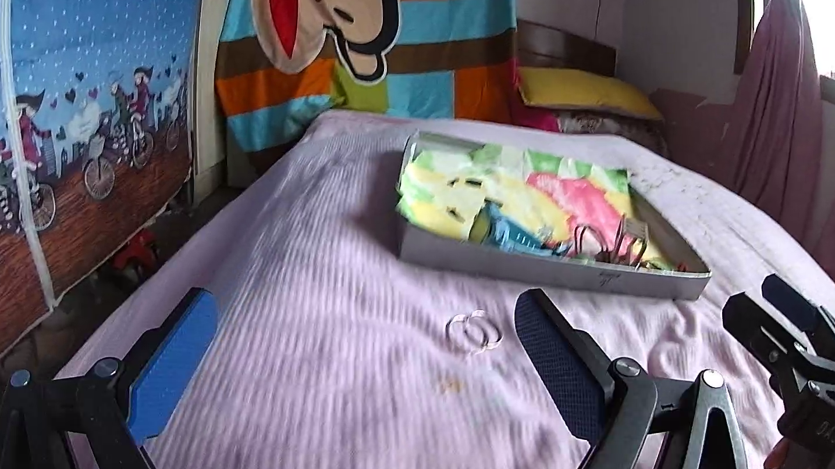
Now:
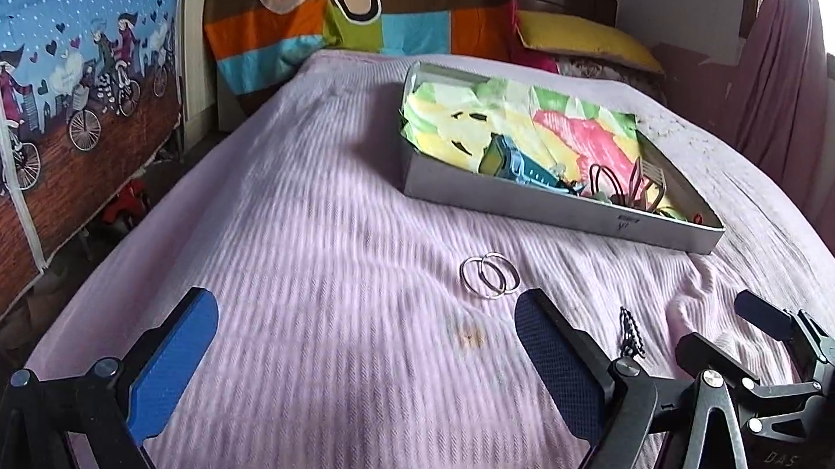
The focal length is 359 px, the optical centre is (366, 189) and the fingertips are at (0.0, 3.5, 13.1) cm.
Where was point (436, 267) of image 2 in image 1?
[424, 326]
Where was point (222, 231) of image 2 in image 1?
[236, 290]
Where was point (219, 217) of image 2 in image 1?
[231, 277]
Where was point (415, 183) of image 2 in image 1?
[408, 251]
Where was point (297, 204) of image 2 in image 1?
[303, 271]
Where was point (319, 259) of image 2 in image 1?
[321, 319]
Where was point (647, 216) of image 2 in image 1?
[628, 272]
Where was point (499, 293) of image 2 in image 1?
[481, 348]
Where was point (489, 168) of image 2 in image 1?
[477, 235]
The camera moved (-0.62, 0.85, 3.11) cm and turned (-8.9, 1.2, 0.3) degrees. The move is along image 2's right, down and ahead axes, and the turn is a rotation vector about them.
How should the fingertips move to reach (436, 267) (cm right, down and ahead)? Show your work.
Same point in image 1: (424, 326)
Lens distortion: too large to triangulate
Depth ≈ 19.1 cm
Right of the camera ≈ 3.8 cm
Down from the camera ≈ 4.3 cm
Offset = (right, down, depth) - fingertips = (3.8, 4.3, 19.1) - (0.0, 3.5, 13.1) = (3.8, 0.8, 6.0) cm
Would the fingertips close on that exact spot? no
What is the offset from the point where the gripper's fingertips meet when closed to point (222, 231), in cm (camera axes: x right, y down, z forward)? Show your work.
Same point in image 1: (236, 290)
Lens distortion: too large to triangulate
Depth ≈ 19.3 cm
Right of the camera ≈ -8.3 cm
Down from the camera ≈ 2.4 cm
Offset = (right, down, depth) - fingertips = (-8.3, 2.4, 19.3) - (0.0, 3.5, 13.1) = (-8.3, -1.1, 6.2) cm
Would the fingertips close on that exact spot? no
